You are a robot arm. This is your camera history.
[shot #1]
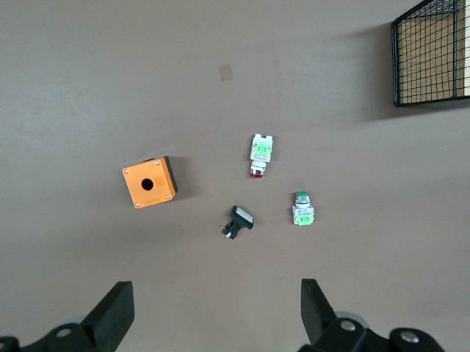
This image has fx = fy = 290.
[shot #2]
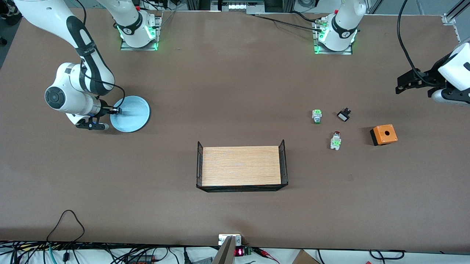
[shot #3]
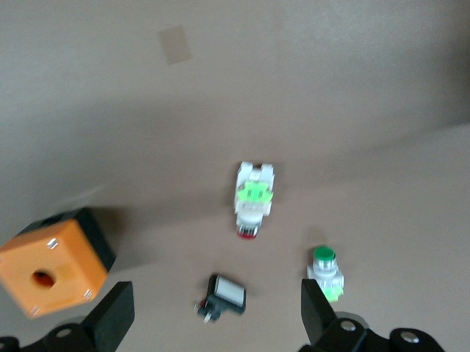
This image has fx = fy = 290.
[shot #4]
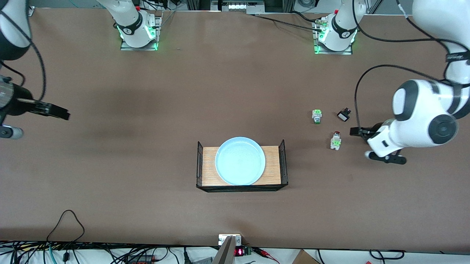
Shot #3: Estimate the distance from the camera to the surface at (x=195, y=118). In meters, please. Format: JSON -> {"value_m": 0.285}
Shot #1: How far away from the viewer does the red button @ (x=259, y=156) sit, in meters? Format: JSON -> {"value_m": 0.540}
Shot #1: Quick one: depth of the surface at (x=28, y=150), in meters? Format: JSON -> {"value_m": 0.554}
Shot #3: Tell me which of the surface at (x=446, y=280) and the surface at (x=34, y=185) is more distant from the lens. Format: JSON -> {"value": "surface at (x=446, y=280)"}
